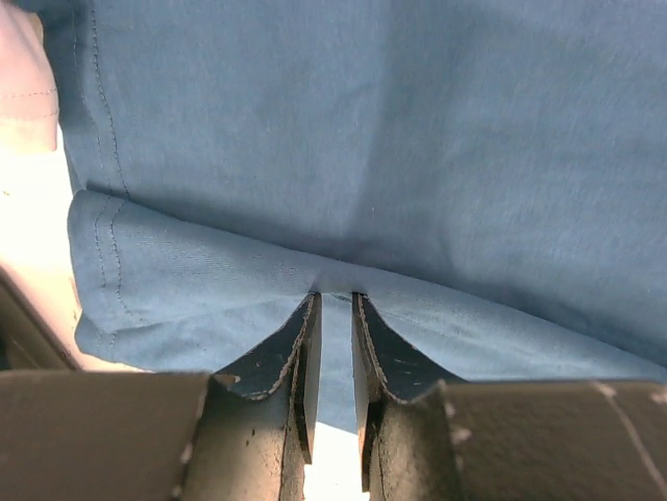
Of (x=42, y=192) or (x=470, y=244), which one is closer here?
(x=470, y=244)

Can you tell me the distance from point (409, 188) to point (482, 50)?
4.6 centimetres

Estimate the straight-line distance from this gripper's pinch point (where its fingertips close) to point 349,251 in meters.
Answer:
0.02

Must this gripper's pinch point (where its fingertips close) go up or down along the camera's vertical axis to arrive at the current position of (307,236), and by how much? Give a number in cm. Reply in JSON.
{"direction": "up", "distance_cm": 2.4}

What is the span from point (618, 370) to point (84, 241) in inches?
8.18

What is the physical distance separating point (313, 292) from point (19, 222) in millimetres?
151

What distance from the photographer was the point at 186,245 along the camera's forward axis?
0.515 feet

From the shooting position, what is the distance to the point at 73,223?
160 millimetres

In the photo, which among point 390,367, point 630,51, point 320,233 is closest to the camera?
point 390,367

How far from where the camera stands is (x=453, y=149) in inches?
5.06

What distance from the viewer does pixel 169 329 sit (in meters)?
0.19

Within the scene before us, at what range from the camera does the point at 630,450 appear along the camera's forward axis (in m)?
0.03

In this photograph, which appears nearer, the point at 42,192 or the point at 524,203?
the point at 524,203

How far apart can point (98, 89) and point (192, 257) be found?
6.6 centimetres

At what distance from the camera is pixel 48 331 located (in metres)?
0.23

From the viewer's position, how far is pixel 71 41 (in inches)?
5.11

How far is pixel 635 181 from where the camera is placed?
120 millimetres

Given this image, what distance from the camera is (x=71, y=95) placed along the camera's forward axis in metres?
0.14

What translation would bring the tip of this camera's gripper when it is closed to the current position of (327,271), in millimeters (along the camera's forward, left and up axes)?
(2, 3, 11)

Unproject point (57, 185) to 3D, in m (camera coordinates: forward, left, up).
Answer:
(0.175, 0.122, 0.029)

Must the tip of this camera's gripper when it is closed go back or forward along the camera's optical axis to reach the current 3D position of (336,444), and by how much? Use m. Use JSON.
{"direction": "forward", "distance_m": 0.082}

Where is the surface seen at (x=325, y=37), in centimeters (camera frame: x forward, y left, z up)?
(11.9, 0.4, 6.3)

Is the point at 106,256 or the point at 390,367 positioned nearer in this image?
the point at 390,367

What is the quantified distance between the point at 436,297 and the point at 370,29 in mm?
90

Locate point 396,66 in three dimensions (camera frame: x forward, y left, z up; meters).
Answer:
(0.120, -0.017, 0.055)

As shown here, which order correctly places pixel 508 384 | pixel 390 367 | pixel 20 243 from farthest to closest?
pixel 20 243 → pixel 390 367 → pixel 508 384
